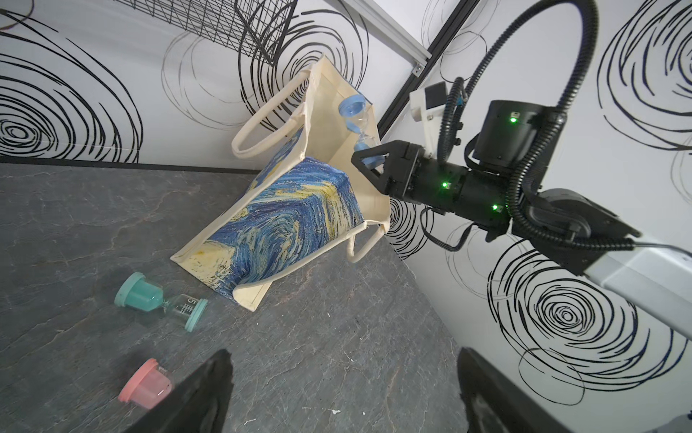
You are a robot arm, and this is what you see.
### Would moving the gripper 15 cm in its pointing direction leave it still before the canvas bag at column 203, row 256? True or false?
true

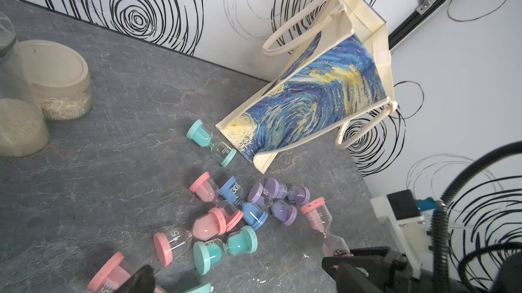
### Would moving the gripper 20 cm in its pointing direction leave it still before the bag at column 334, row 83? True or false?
true

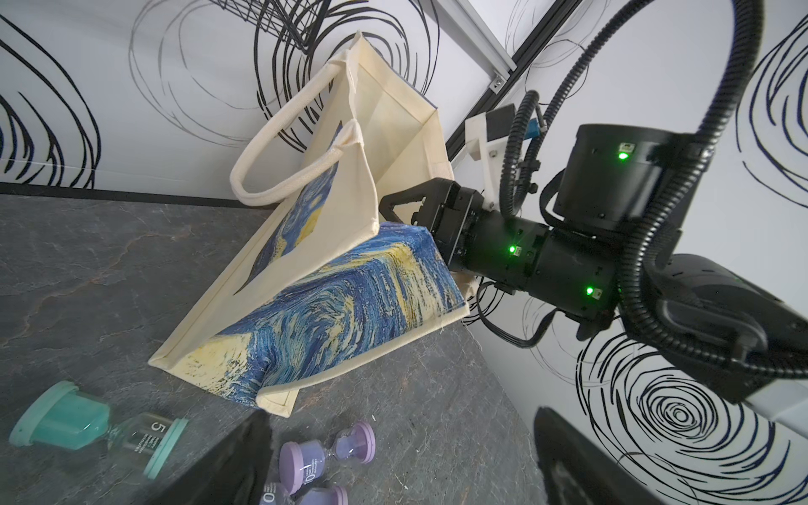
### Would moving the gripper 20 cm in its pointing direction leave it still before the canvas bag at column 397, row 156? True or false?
true

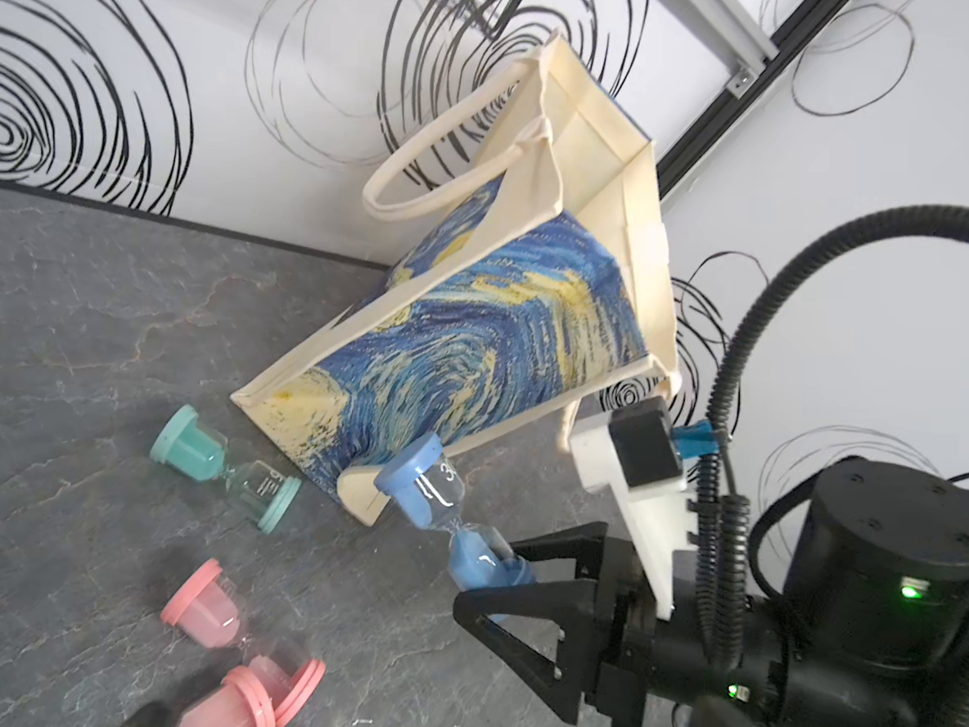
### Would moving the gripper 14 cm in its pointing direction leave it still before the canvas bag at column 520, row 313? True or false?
true

